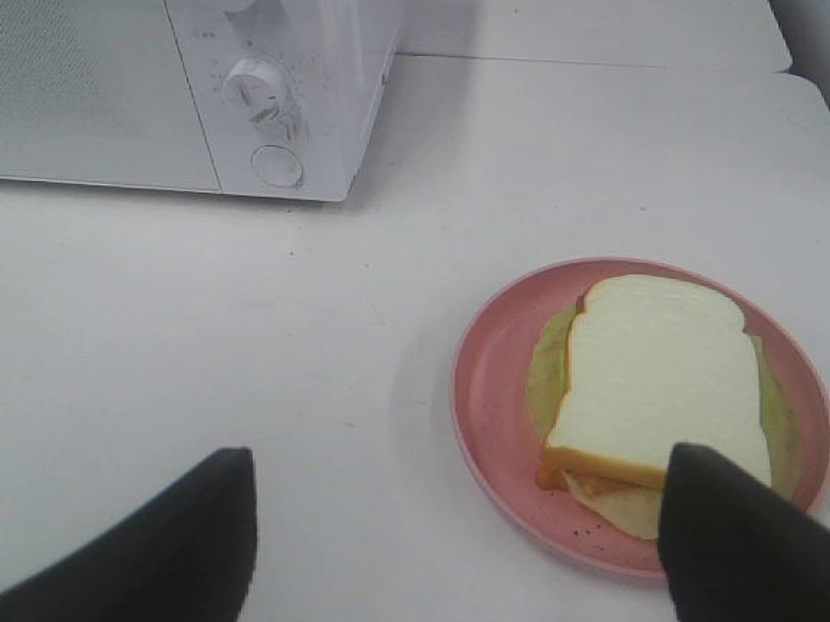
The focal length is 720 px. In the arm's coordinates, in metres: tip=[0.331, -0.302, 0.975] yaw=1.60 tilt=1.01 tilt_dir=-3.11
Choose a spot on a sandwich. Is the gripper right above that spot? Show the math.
Sandwich: at (658, 379)
Where the gripper would land: below the picture
Gap right in the picture: about 0.112 m
Gap up in the picture: about 0.152 m
Picture right, in the arm's axes = (cos(yaw), sin(yaw)) = (cos(1.60), sin(1.60)) = (-0.029, 1.000)
Picture up, in the arm's axes = (-sin(yaw), cos(yaw)) = (-1.000, -0.029)
Move = gap right * picture right + gap up * picture up = 0.112 * (-0.029, 1.000) + 0.152 * (-1.000, -0.029) = (-0.155, 0.108) m
New position = tip + move = (0.331, -0.302) + (-0.155, 0.108) = (0.176, -0.194) m
Distance to move = sqrt((-0.155)^2 + 0.108^2) = 0.189 m
Lined up (within 0.02 m)? 0.189 >= 0.02, so no
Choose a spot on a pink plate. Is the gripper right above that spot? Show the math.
Pink plate: at (488, 397)
Where the gripper would land: below the picture
Gap right in the picture: about 0.027 m
Gap up in the picture: about 0.168 m
Picture right, in the arm's axes = (cos(yaw), sin(yaw)) = (cos(1.60), sin(1.60)) = (-0.029, 1.000)
Picture up, in the arm's axes = (-sin(yaw), cos(yaw)) = (-1.000, -0.029)
Move = gap right * picture right + gap up * picture up = 0.027 * (-0.029, 1.000) + 0.168 * (-1.000, -0.029) = (-0.169, 0.022) m
New position = tip + move = (0.331, -0.302) + (-0.169, 0.022) = (0.162, -0.280) m
Distance to move = sqrt((-0.169)^2 + 0.022^2) = 0.170 m
Lined up (within 0.02 m)? 0.170 >= 0.02, so no
